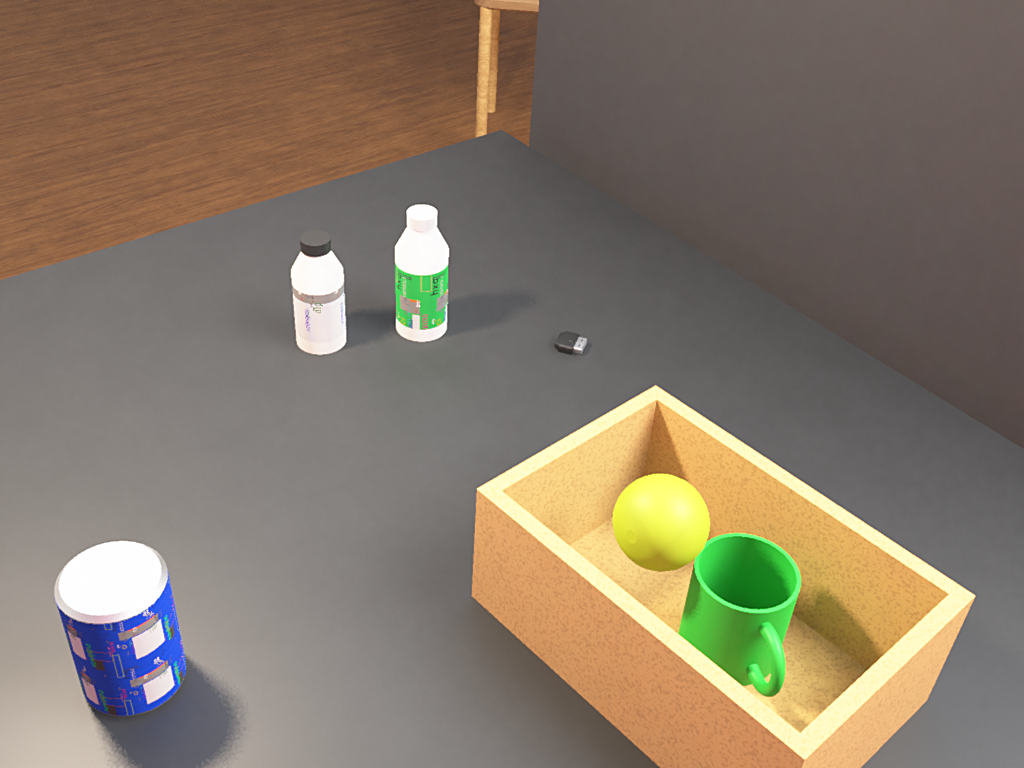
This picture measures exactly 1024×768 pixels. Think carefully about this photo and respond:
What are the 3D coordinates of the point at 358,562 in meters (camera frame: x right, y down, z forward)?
(-0.128, 0.149, 0.934)

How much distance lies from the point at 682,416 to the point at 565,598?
19.9 centimetres

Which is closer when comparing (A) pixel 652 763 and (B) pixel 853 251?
(A) pixel 652 763

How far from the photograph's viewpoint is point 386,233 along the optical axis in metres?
1.349

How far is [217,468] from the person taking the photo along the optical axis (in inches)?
39.89

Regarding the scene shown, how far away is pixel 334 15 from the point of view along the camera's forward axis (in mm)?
3680

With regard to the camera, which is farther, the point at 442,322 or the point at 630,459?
the point at 442,322

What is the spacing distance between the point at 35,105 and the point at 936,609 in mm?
2917

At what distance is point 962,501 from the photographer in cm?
103.3

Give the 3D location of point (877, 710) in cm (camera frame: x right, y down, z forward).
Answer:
(24.3, 21.7, 74.6)

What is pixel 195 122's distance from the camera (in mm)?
3015

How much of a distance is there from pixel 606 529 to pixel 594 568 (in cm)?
19.5

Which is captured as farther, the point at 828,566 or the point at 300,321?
the point at 300,321

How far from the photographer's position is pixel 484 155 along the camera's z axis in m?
1.523

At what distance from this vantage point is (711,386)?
3.768ft

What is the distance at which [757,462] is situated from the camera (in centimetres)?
87.9

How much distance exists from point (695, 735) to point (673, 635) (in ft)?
0.233
